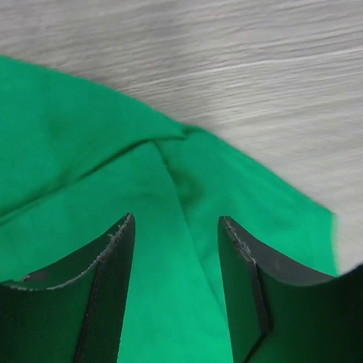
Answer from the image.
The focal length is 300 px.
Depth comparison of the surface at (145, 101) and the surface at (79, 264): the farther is the surface at (145, 101).
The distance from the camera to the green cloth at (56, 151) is 7.0 inches.
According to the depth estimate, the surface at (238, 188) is 7.8 inches from the camera.
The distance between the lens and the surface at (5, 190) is 7.0 inches.
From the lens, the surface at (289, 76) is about 7.5 inches away.
